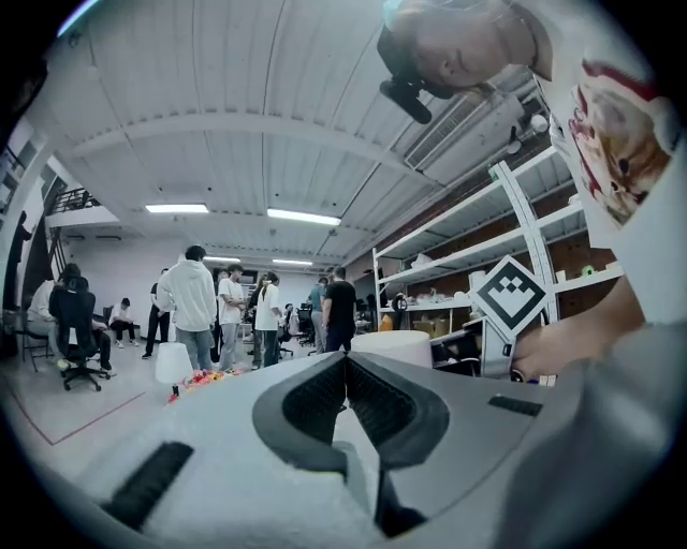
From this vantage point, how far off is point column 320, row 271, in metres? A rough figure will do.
5.9
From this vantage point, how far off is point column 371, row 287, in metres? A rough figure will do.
3.2
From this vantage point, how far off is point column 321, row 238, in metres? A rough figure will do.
4.4
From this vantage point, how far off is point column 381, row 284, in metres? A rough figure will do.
2.8
